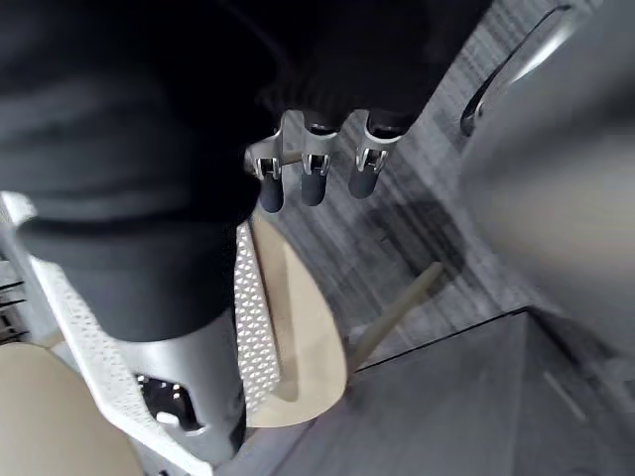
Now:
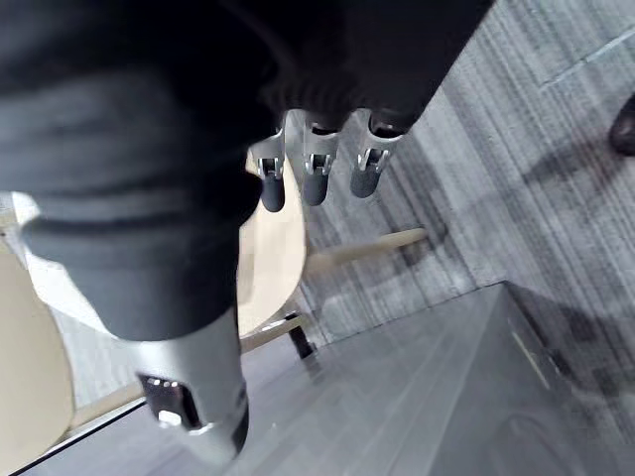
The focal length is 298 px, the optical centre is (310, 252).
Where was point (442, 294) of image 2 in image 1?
[467, 320]
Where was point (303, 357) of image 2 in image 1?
hidden
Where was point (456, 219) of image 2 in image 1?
[472, 251]
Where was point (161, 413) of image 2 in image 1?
on the gripper
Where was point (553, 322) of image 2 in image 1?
[580, 341]
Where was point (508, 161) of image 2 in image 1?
hidden
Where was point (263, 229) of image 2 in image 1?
[301, 343]
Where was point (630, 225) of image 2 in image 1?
out of view
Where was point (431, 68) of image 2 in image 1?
on the gripper
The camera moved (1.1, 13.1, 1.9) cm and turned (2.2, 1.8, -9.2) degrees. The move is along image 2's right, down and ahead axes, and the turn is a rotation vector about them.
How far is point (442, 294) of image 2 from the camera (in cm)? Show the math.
In image 1: (467, 320)
Lens distortion: small
With the camera's turn undone = (467, 320) rotated by (-2.2, -1.8, 9.2) degrees = (443, 354)
Parallax in y = 354 - 294 = 60 px
Pixels from centre = 354 - 252 = 102 px
Depth = (focal length × move down - pixels from centre × move ahead) / parallax = (298 × 13.1 - 102 × 1.9) / 60 = (3903.8 - 193.8) / 60 = 3710 / 60 = 61.8 cm
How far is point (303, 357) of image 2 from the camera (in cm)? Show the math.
In image 1: hidden, so can't triangulate
Estimated depth ≈ 81.1 cm
